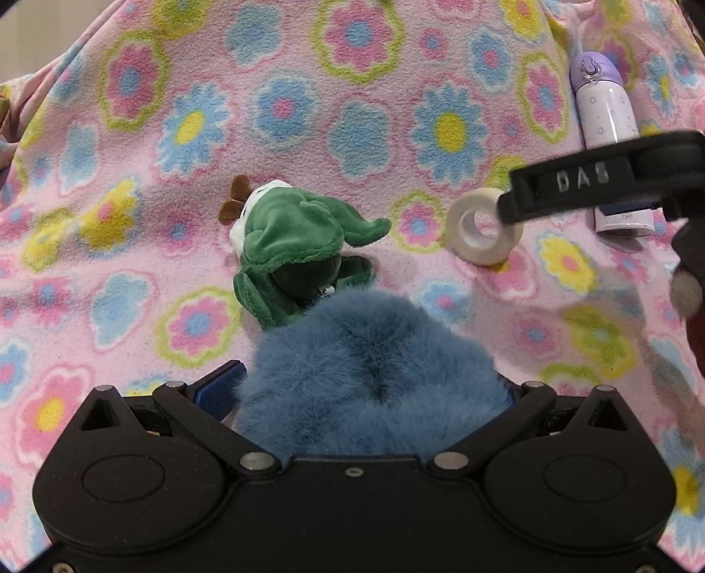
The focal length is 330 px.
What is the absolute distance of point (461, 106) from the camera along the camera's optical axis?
21.1cm

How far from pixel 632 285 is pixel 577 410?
19.3 centimetres

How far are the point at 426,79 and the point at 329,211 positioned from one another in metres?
0.140

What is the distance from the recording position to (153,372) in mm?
137

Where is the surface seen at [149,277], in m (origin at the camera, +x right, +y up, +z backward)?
(-0.132, 0.006, -0.181)

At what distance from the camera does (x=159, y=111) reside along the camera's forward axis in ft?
0.620

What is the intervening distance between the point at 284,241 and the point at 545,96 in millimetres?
255

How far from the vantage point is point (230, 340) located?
0.517 ft

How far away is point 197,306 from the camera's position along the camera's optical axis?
172 millimetres

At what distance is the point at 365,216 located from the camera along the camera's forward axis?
225 millimetres

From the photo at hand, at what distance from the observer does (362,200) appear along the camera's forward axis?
0.223m

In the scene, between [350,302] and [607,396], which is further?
[350,302]

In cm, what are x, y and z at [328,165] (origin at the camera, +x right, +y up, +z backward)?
(-1.9, 8.3, -21.3)

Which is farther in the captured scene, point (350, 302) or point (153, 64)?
point (153, 64)

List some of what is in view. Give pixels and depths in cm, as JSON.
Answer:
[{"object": "floral fleece blanket", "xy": [131, 176], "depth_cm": 18.8}, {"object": "green plush toy", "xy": [299, 251], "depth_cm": 13.4}, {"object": "fluffy blue plush", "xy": [370, 374], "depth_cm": 10.5}]

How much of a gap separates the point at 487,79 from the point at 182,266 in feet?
0.854

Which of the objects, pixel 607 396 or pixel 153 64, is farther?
pixel 153 64

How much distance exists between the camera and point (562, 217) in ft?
0.809
